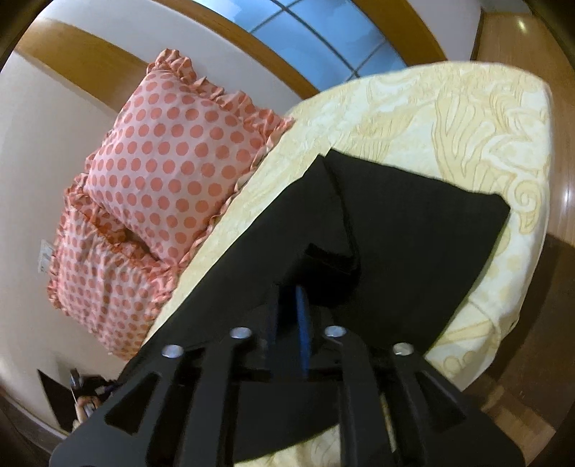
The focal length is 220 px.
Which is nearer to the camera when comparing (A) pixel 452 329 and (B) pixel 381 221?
(A) pixel 452 329

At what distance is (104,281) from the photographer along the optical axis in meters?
0.456

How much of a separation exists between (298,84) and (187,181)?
50.7cm

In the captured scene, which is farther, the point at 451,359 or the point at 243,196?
the point at 243,196

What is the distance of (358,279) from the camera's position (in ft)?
0.406

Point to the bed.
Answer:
(467,107)

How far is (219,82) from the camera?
52.0 cm

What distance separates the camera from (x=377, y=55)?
1.000 m

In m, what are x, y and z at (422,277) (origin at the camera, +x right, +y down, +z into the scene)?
(0.066, 0.021, 0.094)

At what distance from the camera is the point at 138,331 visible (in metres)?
0.501

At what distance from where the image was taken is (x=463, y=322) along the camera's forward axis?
6.9 centimetres

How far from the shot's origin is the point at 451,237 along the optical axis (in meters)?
0.090

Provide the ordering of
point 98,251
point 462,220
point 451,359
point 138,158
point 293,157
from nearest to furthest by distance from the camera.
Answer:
1. point 451,359
2. point 462,220
3. point 293,157
4. point 138,158
5. point 98,251

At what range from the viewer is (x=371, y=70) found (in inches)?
40.91

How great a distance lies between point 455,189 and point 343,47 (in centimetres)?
136.8

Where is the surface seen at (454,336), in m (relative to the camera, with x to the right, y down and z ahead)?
(0.073, 0.045, 0.069)

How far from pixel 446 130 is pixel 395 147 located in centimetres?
4.8

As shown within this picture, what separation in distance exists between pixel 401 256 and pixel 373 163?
8.7cm
